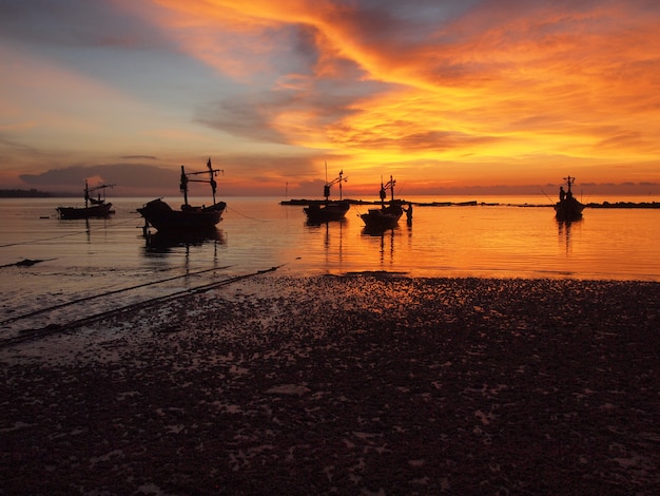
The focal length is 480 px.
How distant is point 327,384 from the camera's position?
845 cm

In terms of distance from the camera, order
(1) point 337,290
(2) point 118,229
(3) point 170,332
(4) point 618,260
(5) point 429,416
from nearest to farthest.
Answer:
(5) point 429,416 → (3) point 170,332 → (1) point 337,290 → (4) point 618,260 → (2) point 118,229

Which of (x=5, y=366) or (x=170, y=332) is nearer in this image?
(x=5, y=366)

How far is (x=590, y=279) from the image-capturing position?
21578 mm

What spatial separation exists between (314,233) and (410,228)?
1581 centimetres

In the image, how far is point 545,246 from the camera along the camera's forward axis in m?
40.2

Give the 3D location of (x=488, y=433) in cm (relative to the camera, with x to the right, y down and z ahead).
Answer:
(220, 257, 659)

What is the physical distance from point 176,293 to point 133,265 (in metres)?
10.9

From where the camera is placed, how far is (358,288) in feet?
62.3

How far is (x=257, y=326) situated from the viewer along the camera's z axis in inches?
507

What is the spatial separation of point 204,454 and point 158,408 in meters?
1.72

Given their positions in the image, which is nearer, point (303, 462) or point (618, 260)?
point (303, 462)

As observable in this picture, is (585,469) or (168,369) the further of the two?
(168,369)

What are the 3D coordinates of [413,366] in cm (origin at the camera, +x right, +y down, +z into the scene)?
(165, 233, 936)

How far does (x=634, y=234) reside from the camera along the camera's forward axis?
52031 millimetres

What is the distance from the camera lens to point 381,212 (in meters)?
66.1

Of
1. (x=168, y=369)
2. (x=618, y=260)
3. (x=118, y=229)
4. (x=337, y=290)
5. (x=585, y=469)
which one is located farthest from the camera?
(x=118, y=229)

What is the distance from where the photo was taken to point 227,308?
602 inches

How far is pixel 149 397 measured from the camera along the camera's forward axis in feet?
25.9

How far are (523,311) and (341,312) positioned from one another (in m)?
5.50

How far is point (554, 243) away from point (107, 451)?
4369cm

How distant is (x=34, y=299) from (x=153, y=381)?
11.4 meters

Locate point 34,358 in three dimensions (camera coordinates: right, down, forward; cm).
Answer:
(-630, 235, 1012)
